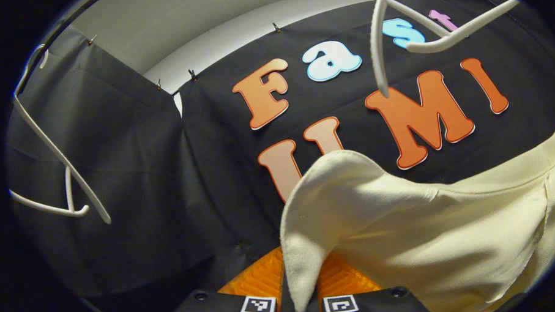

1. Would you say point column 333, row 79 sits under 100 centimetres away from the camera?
yep
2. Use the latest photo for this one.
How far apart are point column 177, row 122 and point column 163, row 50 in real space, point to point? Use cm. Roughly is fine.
95
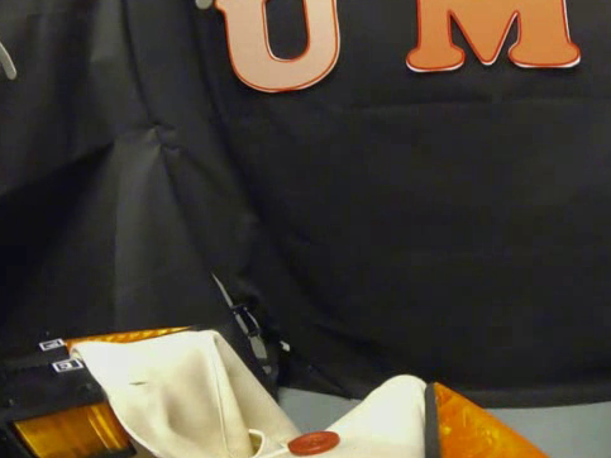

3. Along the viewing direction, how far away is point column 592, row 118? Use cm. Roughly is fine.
58
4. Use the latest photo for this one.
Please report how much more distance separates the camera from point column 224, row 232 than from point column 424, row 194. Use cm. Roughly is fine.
23
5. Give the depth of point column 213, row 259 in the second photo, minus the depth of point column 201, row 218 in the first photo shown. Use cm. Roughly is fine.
31
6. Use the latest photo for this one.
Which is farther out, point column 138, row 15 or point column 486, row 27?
point column 138, row 15
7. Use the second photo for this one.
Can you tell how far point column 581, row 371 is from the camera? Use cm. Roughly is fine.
79
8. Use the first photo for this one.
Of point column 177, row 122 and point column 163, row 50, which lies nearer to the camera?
point column 177, row 122
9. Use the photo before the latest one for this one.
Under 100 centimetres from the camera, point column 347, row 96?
yep
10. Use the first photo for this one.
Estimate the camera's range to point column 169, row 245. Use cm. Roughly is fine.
55
